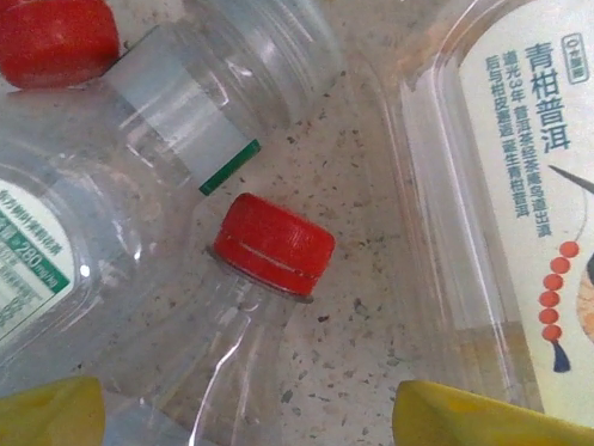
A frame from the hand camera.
To stop the red-capped bottle located at (40, 2) from being pushed sideways into the green label located at (252, 148), which side of the red-capped bottle located at (40, 2) should a stopper go on, left or right, as the camera sees it? Right.
If the robot must leave behind whichever item appears nearer the top of the photo, which of the red-capped bottle located at (40, 2) or the green label located at (252, 148) does it take? The green label.
In the picture, is moving to the red-capped bottle located at (40, 2) from the centre a move towards or away from the left edge? Towards.
